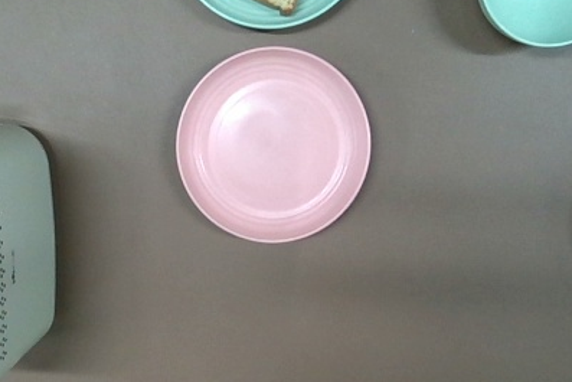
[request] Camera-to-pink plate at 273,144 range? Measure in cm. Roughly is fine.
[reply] about 59 cm
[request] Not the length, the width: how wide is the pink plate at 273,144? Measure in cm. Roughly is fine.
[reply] about 20 cm
